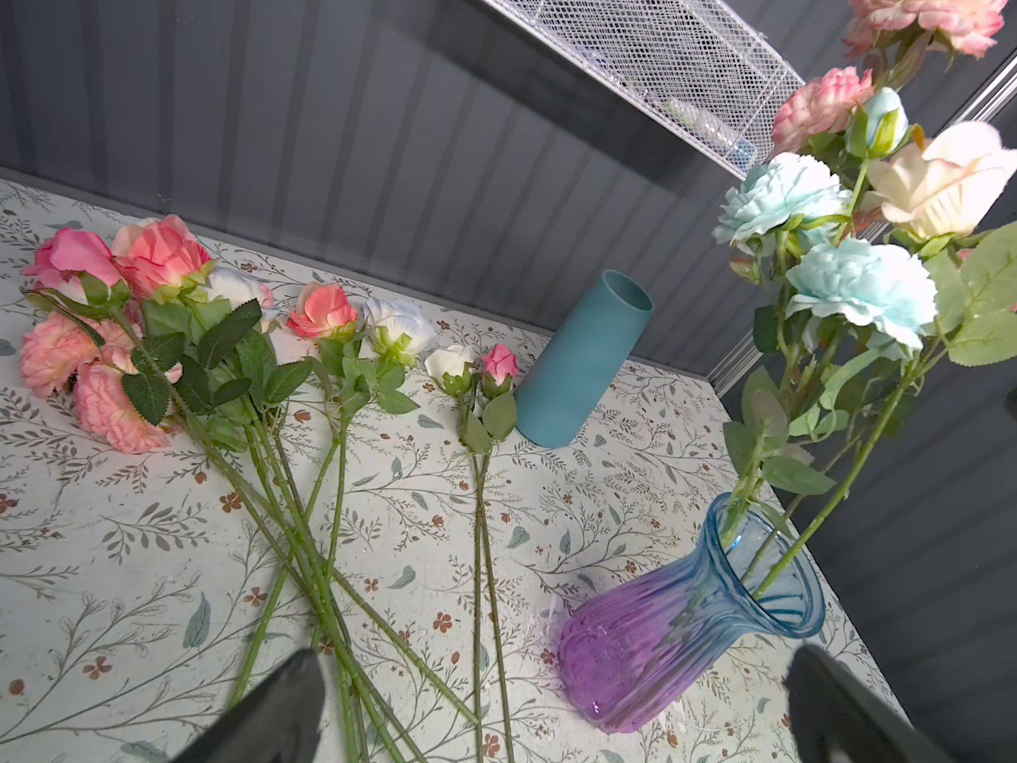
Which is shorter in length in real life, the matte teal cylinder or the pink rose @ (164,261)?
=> pink rose
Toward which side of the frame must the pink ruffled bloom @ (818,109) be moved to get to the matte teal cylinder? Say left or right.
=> left
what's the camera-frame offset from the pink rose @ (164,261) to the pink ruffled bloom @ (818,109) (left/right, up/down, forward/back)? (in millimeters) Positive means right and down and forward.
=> (+480, -63, -89)
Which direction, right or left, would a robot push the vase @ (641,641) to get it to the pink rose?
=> left
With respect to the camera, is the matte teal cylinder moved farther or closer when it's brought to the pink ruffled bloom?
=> closer
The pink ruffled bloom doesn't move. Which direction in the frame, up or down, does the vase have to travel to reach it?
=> up
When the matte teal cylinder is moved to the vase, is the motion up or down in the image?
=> down
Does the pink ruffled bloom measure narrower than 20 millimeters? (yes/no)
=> no
